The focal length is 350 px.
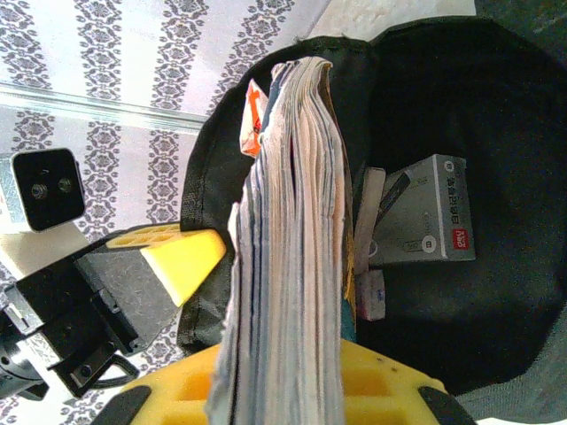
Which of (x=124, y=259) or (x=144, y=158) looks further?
(x=144, y=158)

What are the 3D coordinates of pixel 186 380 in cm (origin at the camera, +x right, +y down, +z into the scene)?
(-1.9, 3.2, 6.8)

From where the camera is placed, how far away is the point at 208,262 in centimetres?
18.5

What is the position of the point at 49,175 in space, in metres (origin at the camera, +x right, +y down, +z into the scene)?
(-0.131, -0.023, 0.193)

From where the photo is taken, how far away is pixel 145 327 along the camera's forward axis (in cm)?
18.5

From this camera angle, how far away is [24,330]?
0.169 meters

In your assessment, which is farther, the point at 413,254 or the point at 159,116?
the point at 159,116

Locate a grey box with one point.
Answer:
(425, 217)

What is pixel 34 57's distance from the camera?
0.660 m

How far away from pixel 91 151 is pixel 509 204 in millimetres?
812

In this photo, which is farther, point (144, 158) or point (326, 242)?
point (144, 158)

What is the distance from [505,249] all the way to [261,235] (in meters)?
0.255

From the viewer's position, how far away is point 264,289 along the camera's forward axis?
0.060 m

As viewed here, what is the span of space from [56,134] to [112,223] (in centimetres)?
23.3

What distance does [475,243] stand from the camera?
27.2cm

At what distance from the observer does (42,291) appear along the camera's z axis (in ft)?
0.560

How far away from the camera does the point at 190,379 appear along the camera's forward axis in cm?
6.9

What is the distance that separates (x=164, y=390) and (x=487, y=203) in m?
0.275
